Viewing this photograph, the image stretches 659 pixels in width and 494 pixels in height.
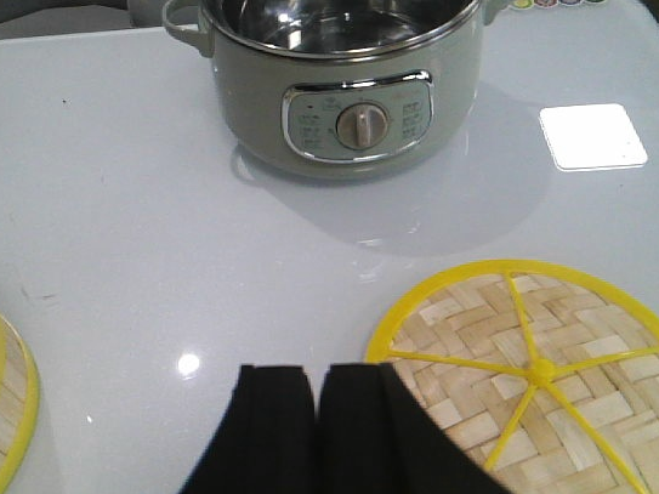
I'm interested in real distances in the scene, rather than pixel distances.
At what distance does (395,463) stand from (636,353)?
363mm

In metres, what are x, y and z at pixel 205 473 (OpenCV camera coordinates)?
(-0.018, 0.033, 0.086)

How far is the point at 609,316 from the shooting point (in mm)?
421

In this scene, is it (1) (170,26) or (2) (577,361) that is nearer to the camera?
(2) (577,361)

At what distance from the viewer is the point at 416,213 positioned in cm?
52.3

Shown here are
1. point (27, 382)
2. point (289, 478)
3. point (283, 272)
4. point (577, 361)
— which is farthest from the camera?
point (283, 272)

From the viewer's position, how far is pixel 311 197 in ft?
1.770

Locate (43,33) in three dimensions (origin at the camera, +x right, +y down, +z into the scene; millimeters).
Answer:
(-614, -458, 1275)

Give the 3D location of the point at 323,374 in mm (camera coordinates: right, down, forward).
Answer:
(-4, 92, 429)

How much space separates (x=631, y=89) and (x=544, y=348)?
1.152 ft

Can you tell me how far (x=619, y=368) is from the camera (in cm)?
38.8

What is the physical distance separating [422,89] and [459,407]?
236 millimetres

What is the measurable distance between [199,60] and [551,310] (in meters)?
0.475

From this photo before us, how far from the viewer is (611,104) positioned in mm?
598

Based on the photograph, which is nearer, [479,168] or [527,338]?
[527,338]

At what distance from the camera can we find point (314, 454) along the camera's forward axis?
96 millimetres

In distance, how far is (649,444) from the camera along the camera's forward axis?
0.361 meters

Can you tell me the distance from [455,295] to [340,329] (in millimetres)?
89

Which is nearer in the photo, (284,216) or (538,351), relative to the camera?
(538,351)

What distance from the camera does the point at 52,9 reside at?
1.333m

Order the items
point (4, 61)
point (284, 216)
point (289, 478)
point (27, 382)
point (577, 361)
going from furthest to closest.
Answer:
1. point (4, 61)
2. point (284, 216)
3. point (27, 382)
4. point (577, 361)
5. point (289, 478)

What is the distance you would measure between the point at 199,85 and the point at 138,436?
15.42 inches

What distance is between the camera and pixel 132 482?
38.7 centimetres
